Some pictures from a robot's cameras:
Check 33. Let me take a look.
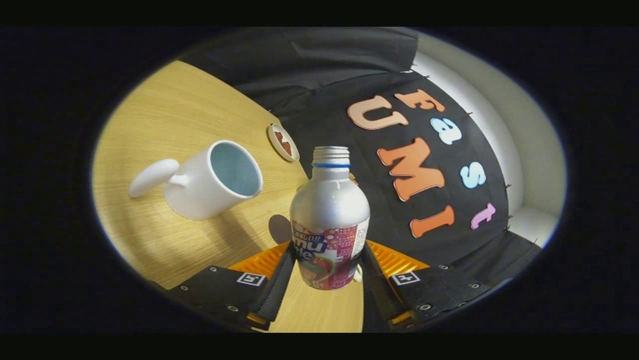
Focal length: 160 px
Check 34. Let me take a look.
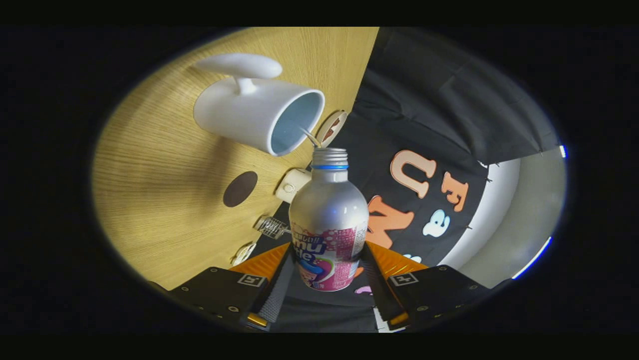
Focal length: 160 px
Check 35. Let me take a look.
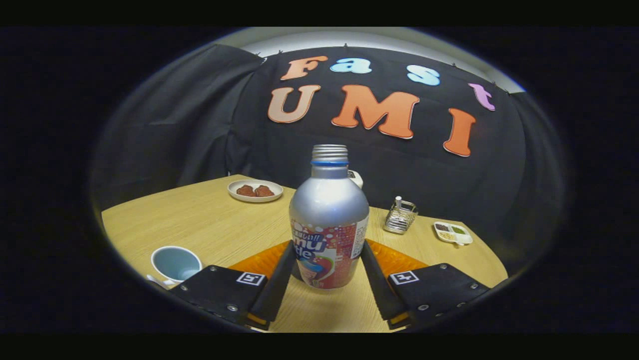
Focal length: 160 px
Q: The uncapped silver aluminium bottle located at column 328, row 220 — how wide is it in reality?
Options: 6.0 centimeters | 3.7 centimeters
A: 6.0 centimeters
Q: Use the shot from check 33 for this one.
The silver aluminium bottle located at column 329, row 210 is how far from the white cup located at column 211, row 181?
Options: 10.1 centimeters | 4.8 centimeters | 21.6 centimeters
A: 10.1 centimeters
